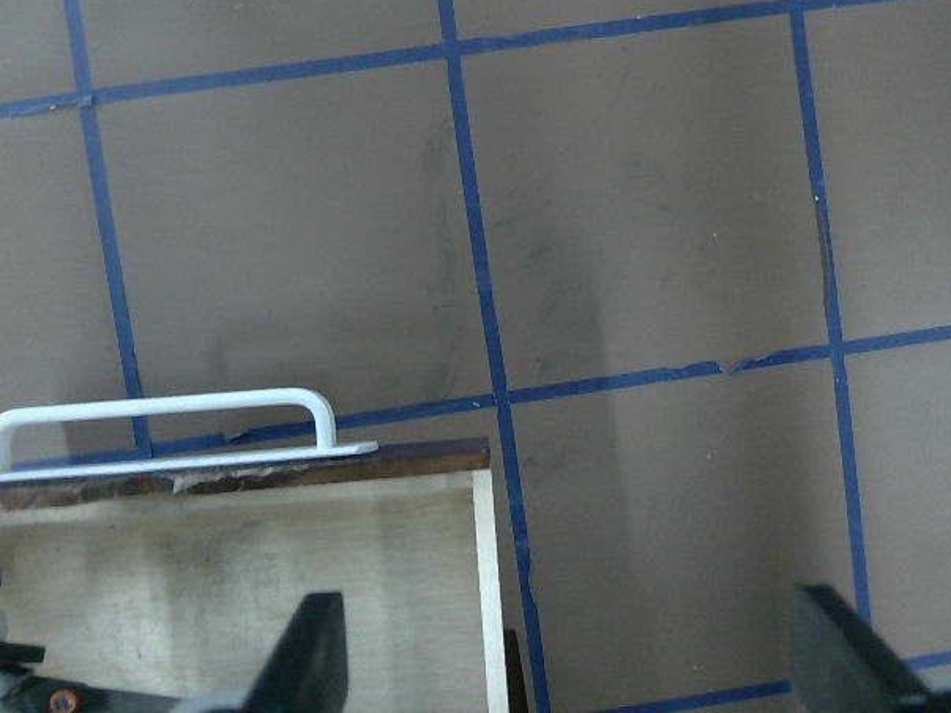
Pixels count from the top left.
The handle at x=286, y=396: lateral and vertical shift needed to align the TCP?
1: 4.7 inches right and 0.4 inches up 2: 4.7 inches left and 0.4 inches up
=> 2
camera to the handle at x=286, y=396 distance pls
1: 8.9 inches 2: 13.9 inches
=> 2
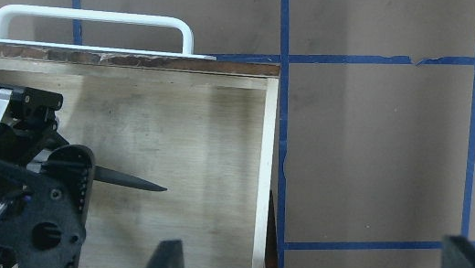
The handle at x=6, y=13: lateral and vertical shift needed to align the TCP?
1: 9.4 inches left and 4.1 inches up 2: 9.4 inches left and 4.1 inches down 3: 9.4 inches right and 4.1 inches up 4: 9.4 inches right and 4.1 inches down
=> 1
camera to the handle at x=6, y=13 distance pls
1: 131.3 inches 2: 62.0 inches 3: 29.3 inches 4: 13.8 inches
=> 4
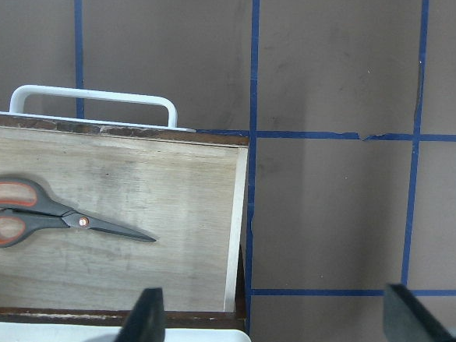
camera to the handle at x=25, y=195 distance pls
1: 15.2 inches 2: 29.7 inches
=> 1
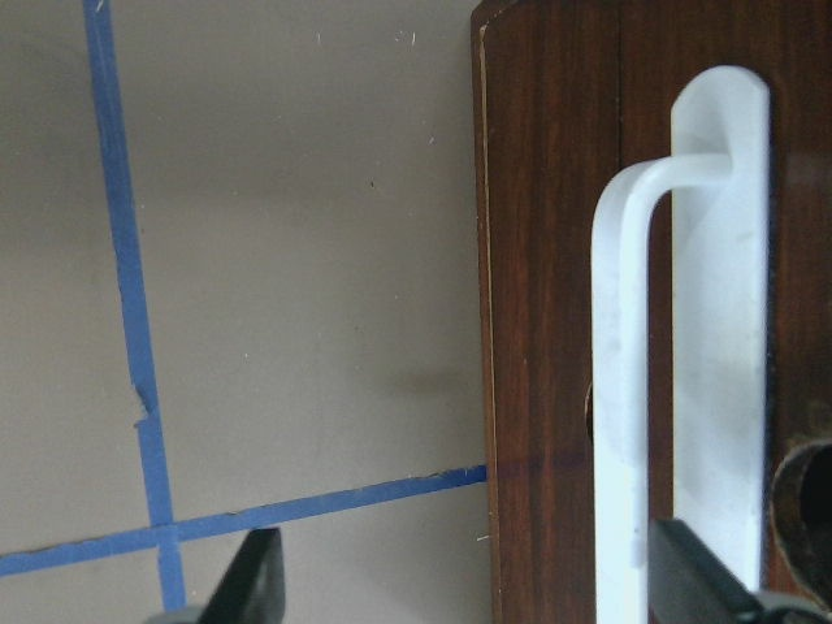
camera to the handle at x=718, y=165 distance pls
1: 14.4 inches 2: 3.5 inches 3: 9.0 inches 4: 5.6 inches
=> 4
